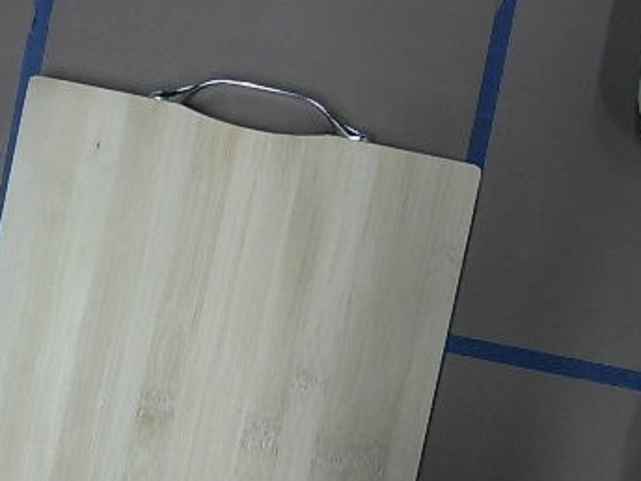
the spot at pixel (95,394) distance from lens	0.45 meters
measured depth of the spot at pixel (94,107)	0.45 meters
direct distance the spot at pixel (239,407)–the spot at pixel (94,107)	0.17 meters
